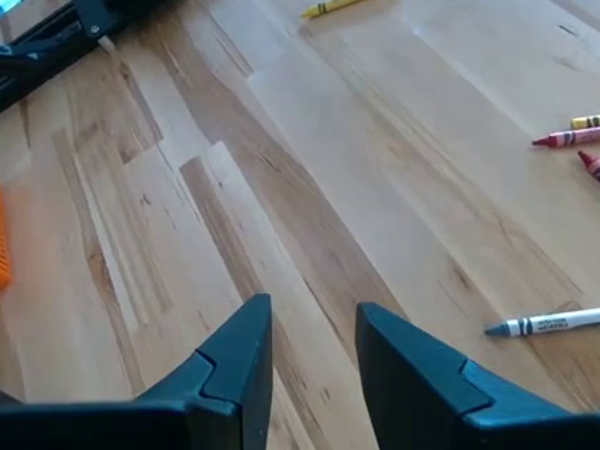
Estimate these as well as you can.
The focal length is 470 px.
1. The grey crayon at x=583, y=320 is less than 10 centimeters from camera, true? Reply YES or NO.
NO.
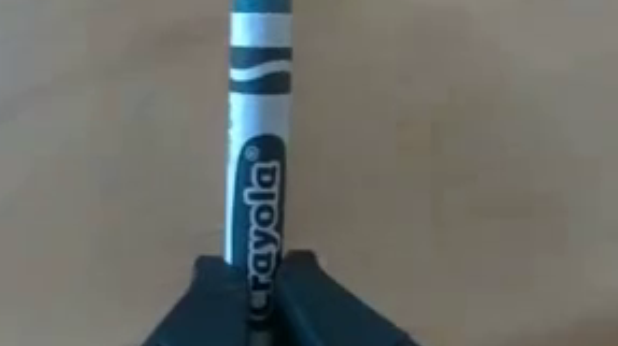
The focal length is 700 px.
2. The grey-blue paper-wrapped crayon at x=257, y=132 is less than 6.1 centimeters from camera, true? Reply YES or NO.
NO.
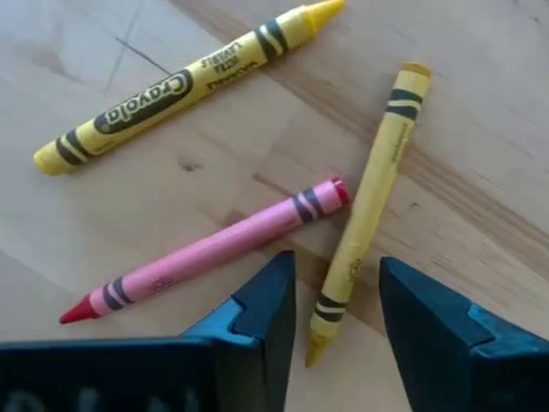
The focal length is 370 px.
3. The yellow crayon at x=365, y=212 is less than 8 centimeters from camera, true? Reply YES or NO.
NO.
